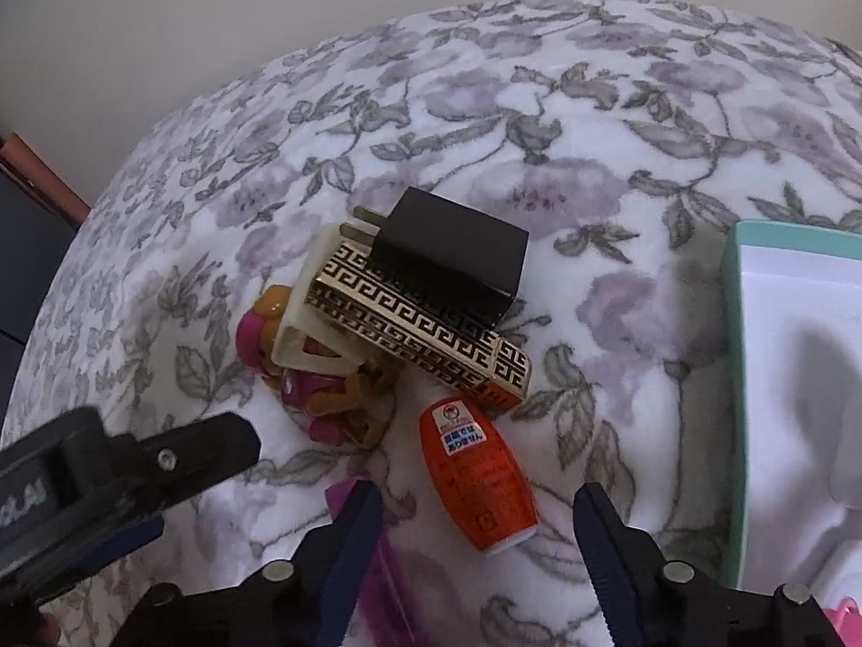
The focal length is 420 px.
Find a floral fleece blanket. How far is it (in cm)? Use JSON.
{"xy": [624, 130], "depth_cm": 18.5}
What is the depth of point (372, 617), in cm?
13.0
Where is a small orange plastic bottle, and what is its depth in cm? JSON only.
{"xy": [479, 481], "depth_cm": 12.8}
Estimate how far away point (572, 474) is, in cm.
14.0
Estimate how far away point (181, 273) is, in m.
0.25
